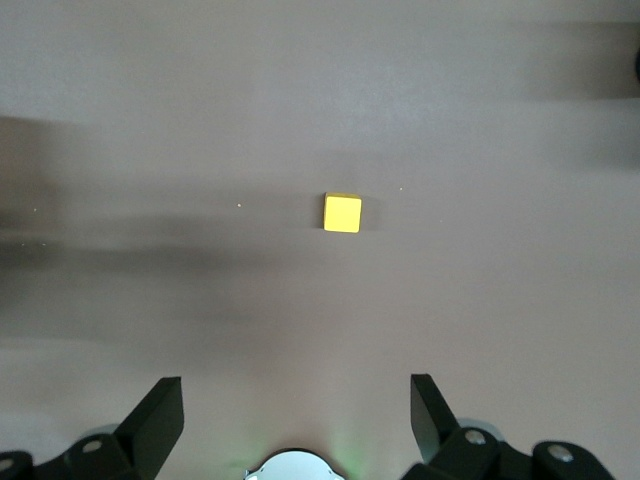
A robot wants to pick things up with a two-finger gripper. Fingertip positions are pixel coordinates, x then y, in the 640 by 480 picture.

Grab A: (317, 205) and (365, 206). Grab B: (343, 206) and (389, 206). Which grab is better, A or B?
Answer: A

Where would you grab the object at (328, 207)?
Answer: [[318, 209], [364, 210]]

